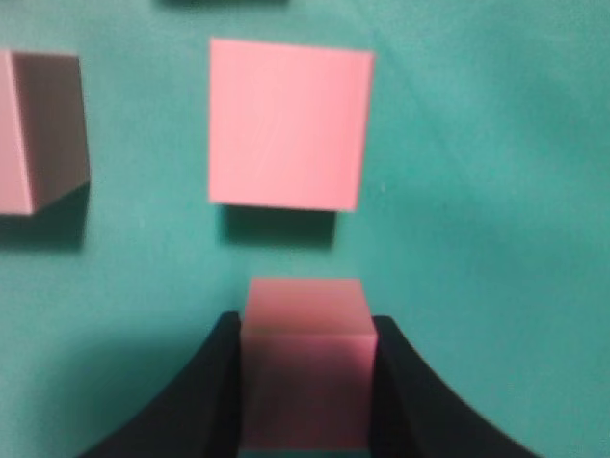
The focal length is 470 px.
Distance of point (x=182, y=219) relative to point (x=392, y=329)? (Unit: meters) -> about 0.059 meters
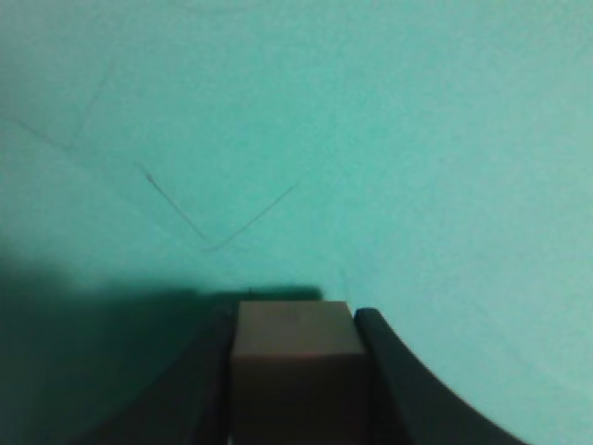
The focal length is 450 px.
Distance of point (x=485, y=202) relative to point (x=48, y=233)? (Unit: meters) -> about 0.126 meters
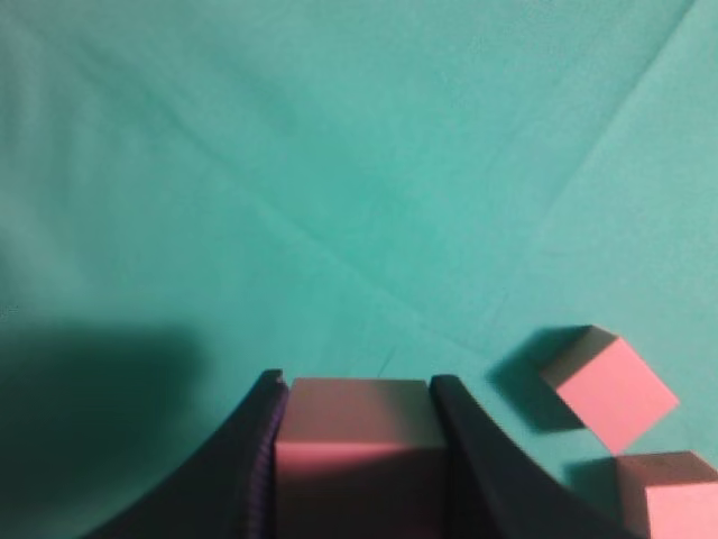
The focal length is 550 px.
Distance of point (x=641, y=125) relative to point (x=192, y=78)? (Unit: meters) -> about 0.187 meters
